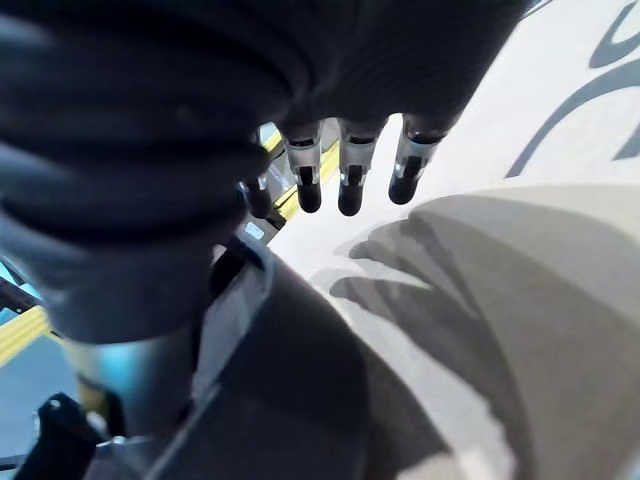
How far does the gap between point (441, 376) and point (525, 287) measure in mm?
40

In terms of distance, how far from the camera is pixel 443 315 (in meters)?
0.119

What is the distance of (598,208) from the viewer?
3.89 inches

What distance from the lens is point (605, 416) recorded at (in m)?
0.068

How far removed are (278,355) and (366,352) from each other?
1.63 inches

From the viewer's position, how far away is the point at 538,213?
0.115 metres

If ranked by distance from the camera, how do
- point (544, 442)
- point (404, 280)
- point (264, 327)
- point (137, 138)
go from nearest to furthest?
point (137, 138)
point (544, 442)
point (264, 327)
point (404, 280)

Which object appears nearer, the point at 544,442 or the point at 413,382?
the point at 544,442

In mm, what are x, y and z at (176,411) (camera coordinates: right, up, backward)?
(-38, -46, -93)

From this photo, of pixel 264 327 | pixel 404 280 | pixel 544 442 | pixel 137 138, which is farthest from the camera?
pixel 404 280

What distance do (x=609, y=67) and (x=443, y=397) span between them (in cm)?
15.9

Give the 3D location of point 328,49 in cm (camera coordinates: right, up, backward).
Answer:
(0.5, 4.1, -6.2)

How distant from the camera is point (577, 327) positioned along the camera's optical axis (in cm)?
8.3

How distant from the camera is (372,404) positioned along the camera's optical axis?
11.6 centimetres

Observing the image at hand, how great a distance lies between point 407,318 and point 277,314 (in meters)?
0.059

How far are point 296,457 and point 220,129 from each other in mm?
88

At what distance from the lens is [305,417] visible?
0.096 metres

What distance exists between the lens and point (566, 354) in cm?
8.2

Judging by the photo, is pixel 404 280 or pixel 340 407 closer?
pixel 340 407

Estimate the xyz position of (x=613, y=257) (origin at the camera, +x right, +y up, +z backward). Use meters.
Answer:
(0.086, 0.000, -0.087)

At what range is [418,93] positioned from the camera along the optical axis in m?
0.081
